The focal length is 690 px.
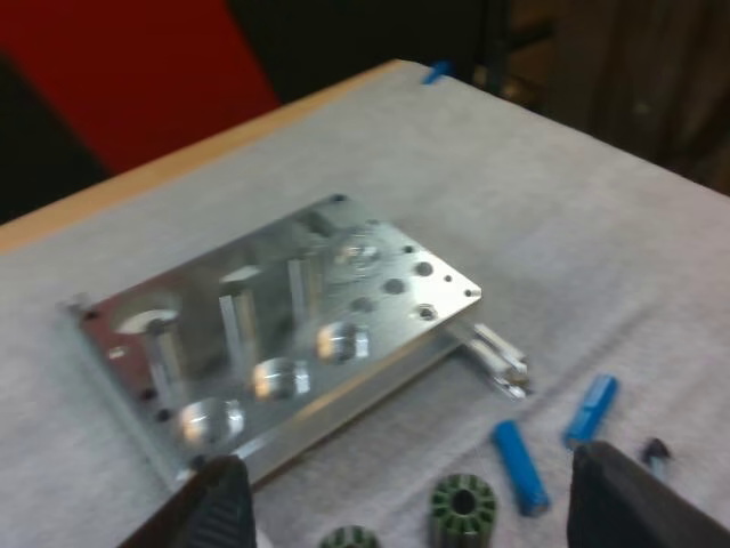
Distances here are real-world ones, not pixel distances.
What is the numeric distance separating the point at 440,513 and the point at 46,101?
2.749 feet

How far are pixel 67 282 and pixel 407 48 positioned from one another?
92.5 centimetres

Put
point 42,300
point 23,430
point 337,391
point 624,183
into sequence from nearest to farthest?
1. point 337,391
2. point 23,430
3. point 42,300
4. point 624,183

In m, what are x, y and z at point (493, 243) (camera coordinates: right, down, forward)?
(0.106, -0.040, 0.649)

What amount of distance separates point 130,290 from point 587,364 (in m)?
0.35

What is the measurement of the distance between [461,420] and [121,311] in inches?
10.44

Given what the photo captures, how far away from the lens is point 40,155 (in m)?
1.00

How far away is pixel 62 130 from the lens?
1.00m

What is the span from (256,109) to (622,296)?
0.81 m

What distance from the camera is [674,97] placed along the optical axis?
48.79 inches

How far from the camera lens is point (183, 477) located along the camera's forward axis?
0.41 meters

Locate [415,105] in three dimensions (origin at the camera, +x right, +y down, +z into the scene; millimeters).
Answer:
(44, -222, 854)

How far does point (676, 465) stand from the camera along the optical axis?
1.550 feet

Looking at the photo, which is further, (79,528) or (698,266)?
(698,266)

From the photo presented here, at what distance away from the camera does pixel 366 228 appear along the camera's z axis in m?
0.58

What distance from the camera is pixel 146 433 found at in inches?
17.20

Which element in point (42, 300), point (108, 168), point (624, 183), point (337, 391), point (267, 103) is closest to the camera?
point (337, 391)

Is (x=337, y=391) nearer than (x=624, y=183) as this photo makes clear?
Yes

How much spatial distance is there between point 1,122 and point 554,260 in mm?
762

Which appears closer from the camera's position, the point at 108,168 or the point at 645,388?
the point at 645,388

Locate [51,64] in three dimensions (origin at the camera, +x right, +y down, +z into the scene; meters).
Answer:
(-0.441, -0.299, 0.943)

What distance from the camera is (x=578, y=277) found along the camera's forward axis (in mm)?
612

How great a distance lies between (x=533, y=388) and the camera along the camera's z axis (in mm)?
520
